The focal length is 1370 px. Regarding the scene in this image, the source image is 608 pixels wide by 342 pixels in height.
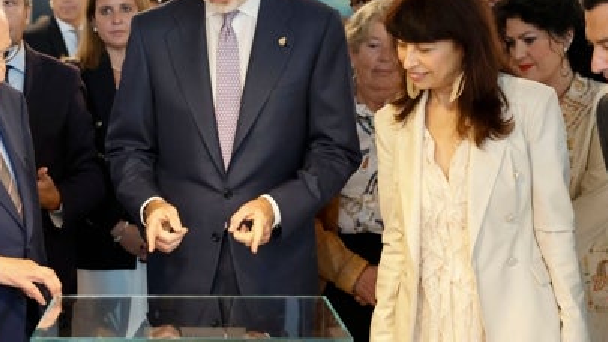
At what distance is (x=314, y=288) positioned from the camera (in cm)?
386

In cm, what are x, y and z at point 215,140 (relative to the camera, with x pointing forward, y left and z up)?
(372, 24, 8)

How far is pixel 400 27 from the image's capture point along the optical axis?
354cm

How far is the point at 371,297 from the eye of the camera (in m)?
4.45

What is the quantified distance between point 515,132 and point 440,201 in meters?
0.26

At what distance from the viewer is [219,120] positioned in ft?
12.4

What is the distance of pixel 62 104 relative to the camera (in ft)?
15.9

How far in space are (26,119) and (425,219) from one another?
1.11 m

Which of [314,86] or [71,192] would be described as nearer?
[314,86]

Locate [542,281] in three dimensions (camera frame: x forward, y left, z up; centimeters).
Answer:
(352, -60, -28)

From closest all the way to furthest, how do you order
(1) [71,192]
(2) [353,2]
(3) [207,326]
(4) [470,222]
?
1. (3) [207,326]
2. (4) [470,222]
3. (1) [71,192]
4. (2) [353,2]

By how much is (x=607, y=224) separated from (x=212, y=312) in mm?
2309

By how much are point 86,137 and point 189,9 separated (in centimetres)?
115

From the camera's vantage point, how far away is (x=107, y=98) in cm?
565

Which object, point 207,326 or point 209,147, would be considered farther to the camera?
point 209,147

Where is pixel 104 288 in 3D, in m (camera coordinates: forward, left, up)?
(5.60, 0.82, -0.49)

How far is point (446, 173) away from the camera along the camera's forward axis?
3.58 metres

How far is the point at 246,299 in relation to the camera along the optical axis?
267cm

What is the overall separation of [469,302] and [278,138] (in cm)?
68

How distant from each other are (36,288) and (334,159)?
0.92m

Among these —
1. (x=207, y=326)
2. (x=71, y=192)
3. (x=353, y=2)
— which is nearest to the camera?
(x=207, y=326)

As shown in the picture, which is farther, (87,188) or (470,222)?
(87,188)

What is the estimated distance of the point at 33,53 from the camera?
197 inches
